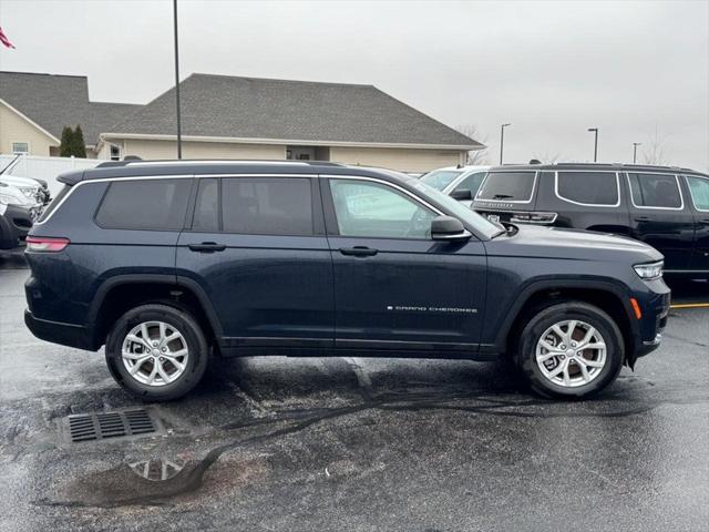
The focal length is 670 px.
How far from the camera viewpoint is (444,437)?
470cm

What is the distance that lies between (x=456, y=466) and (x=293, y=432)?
1.20 metres

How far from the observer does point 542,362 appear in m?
5.38

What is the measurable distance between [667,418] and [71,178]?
196 inches

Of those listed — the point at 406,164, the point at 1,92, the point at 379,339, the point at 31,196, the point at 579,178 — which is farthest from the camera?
the point at 1,92

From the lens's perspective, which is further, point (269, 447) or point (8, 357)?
point (8, 357)

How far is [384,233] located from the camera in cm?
531

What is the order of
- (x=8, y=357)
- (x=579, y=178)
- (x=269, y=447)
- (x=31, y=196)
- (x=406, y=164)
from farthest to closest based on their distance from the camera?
(x=406, y=164)
(x=31, y=196)
(x=579, y=178)
(x=8, y=357)
(x=269, y=447)

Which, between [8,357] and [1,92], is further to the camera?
[1,92]

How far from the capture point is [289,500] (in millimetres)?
3791

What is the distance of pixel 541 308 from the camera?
542cm

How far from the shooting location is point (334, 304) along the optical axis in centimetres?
527

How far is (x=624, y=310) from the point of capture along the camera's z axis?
5414mm

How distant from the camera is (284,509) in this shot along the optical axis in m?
3.70

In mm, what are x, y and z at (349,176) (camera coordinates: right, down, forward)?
(-40, -714, 5395)

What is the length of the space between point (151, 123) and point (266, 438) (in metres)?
23.8

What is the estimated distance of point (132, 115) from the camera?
27.4 m

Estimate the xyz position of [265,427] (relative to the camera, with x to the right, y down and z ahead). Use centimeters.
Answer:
(-64, 116, 486)

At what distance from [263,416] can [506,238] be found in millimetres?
2371

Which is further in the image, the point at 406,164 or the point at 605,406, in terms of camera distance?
the point at 406,164

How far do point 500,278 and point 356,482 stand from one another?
2.05 m

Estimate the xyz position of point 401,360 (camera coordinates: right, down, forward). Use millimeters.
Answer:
(460, 925, 6578)

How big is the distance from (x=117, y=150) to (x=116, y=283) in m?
24.4
